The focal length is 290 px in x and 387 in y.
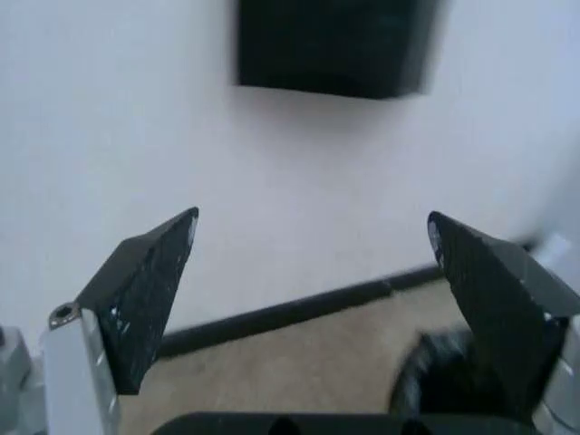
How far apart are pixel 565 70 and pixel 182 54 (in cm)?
77.1

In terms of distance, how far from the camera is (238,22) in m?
0.319

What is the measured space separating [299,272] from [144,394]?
12.87 inches

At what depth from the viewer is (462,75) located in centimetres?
52.2

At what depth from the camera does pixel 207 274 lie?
50.7 cm

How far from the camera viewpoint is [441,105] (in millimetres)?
538

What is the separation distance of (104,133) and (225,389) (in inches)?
15.19

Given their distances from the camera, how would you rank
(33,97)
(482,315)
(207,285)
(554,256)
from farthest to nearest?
1. (554,256)
2. (207,285)
3. (33,97)
4. (482,315)

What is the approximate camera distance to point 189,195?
16.80 inches

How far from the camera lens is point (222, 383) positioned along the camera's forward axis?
0.552m

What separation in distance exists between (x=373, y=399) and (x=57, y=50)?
634mm

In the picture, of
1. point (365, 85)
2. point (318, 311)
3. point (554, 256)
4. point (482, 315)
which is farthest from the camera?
point (554, 256)

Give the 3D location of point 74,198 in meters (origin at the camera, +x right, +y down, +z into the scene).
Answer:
(-0.268, -0.021, 0.366)

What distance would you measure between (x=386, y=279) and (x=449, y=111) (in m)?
0.333

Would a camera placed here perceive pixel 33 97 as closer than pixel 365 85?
Yes

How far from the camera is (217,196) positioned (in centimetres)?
44.6

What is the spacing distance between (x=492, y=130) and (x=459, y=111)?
12.6cm

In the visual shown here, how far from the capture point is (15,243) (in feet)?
1.185

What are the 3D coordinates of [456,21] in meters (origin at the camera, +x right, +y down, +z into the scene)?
(0.266, -0.238, 0.463)

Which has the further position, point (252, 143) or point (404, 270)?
point (404, 270)

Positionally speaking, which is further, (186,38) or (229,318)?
(229,318)

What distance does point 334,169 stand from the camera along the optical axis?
1.684 feet

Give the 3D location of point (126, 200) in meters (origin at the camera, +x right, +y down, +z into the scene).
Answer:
(-0.217, -0.020, 0.393)
